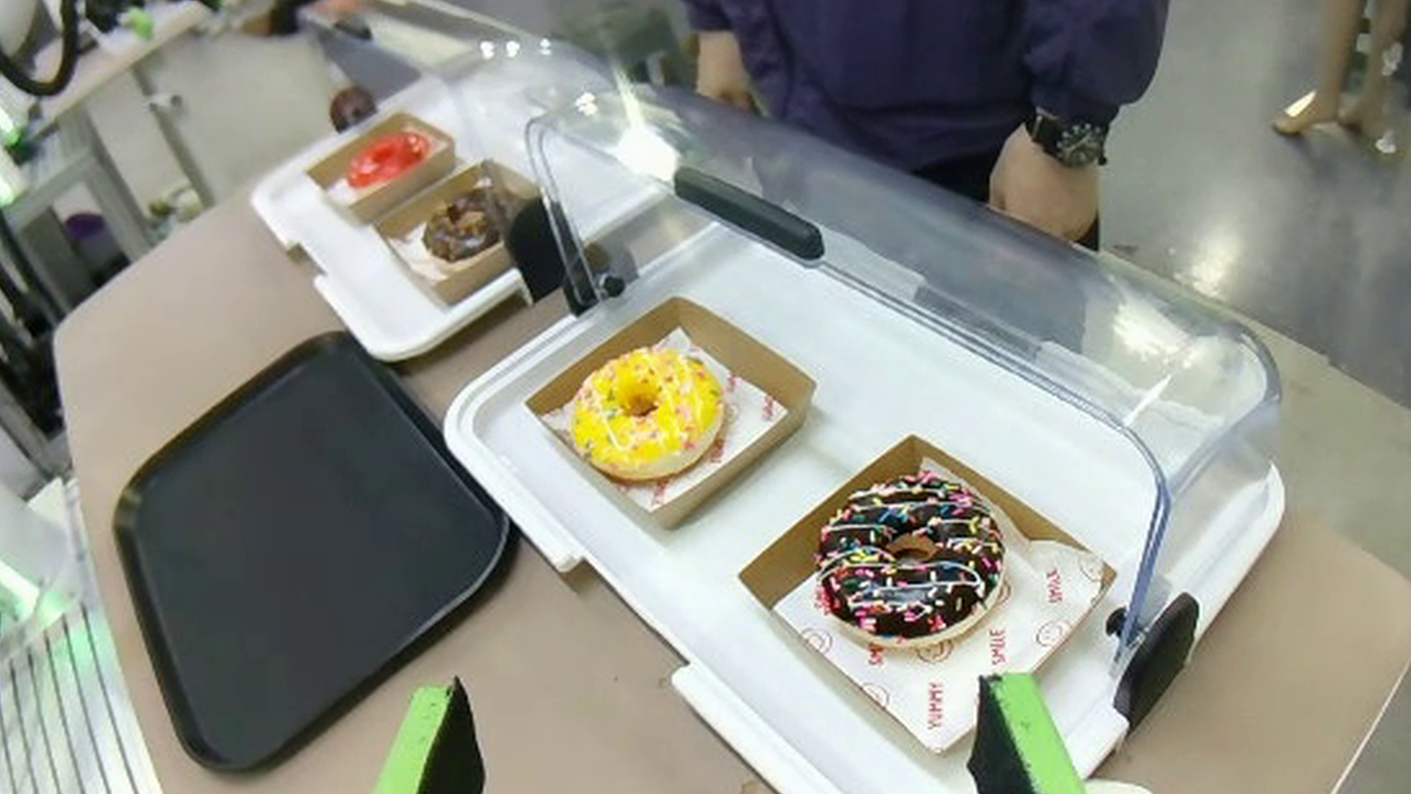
The arm sets a ruler down so it separates the chocolate donut @ 913,554 from the yellow donut @ 647,412. Which side of the ruler is the chocolate donut @ 913,554 on in the image, right or left? right
Copying the photo's arrangement of the yellow donut @ 647,412 and the chocolate donut @ 913,554 onto a shelf, which side would the chocolate donut @ 913,554 occupy, left or right? right
Turn the image upside down: which of the chocolate donut @ 913,554 or the yellow donut @ 647,412 would now appear higher? the chocolate donut
